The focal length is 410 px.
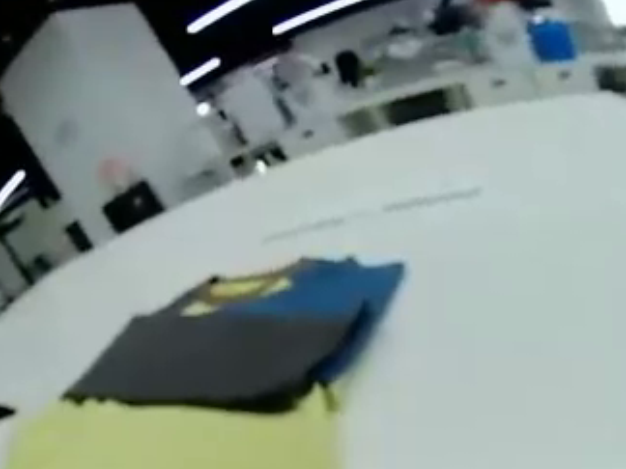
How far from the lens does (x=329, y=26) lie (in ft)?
19.81

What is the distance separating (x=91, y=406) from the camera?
0.31 meters

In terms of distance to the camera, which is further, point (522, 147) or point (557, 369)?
point (522, 147)

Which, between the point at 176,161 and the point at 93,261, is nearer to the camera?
the point at 93,261

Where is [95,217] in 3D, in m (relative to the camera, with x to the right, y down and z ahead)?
(-1.773, -0.229, 3.052)

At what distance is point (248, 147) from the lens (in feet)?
8.72

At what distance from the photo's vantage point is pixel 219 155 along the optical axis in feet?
9.12

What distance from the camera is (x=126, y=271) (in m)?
0.81

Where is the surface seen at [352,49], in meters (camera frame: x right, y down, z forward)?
(0.747, -3.023, 6.056)

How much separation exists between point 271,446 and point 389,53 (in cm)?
645.9

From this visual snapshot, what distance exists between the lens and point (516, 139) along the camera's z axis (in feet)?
1.97

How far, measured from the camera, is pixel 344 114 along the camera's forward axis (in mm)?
2525

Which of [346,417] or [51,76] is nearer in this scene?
[346,417]

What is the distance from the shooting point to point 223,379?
265 millimetres

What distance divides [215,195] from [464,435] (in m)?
1.12

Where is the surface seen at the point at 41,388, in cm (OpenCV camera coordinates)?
(-35.6, 18.8, 41.6)

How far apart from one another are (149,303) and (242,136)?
226.4cm

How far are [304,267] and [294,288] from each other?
0.04 meters

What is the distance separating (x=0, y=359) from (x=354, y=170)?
851mm

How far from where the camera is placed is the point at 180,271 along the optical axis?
0.61 metres

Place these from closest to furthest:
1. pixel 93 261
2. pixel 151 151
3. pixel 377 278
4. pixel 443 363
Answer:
pixel 443 363 → pixel 377 278 → pixel 93 261 → pixel 151 151

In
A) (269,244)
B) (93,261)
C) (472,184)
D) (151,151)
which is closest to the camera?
(472,184)

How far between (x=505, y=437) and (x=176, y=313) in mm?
377
